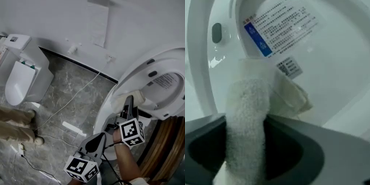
How far away does the cloth at pixel <246, 116> sit from the point where this was shot?
90 mm.
Please report how much more distance separates the camera from the point at <197, 64> than from the point at <264, 135>.
51 mm.
how far away is the point at <264, 135> from the cloth at pixel <246, 116>
23 mm.
Does the point at <262, 41> lie beyond 100 mm of the camera? Reply YES or NO.
YES.
the point at <264, 9> or the point at <239, 106> nearer to camera
The point at <239, 106>.
Where along the depth axis is the point at <272, 15>, counting from the camera?
190 mm.
The point at <318, 48> — depth?
207 mm.
